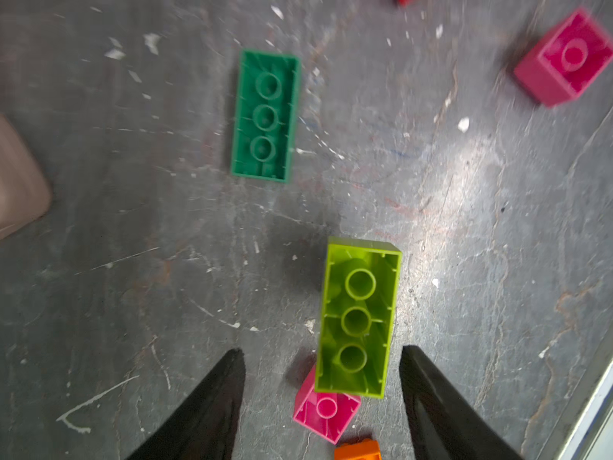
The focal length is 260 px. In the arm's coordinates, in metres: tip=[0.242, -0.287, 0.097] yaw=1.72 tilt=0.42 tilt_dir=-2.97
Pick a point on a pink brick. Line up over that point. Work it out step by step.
Pink brick: pixel (327, 408)
Spot straight below the gripper: (322, 337)
Gap right in the picture ≈ 0.003 m
Gap up in the picture ≈ -0.062 m
Picture right, in the arm's axes = (cos(yaw), sin(yaw)) = (cos(1.72), sin(1.72)) = (-0.149, 0.989)
Picture up, in the arm's axes = (-sin(yaw), cos(yaw)) = (-0.989, -0.149)
Move = gap right × picture right + gap up × picture up = 0.003 × (-0.149, 0.989) + (-0.062) × (-0.989, -0.149) = (0.061, 0.012) m
Goal = tip + move = (0.242, -0.287) + (0.061, 0.012) = (0.303, -0.275) m
Distance to move = √(0.061² + 0.012²) = 0.062 m
Lined up before the move (within 0.02 m)? 0.062 ≥ 0.02, so no
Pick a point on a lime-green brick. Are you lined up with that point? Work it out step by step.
Lime-green brick: pixel (357, 319)
Spot straight below the gripper: (322, 337)
Gap right in the picture ≈ 0.015 m
Gap up in the picture ≈ 0.008 m
Picture right, in the arm's axes = (cos(yaw), sin(yaw)) = (cos(1.72), sin(1.72)) = (-0.149, 0.989)
Picture up, in the arm's axes = (-sin(yaw), cos(yaw)) = (-0.989, -0.149)
Move = gap right × picture right + gap up × picture up = 0.015 × (-0.149, 0.989) + 0.008 × (-0.989, -0.149) = (-0.010, 0.014) m
Goal = tip + move = (0.242, -0.287) + (-0.010, 0.014) = (0.232, -0.273) m
Distance to move = √((-0.010)² + 0.014²) = 0.017 m
Lined up (within 0.02 m)? 0.017 < 0.02, so yes
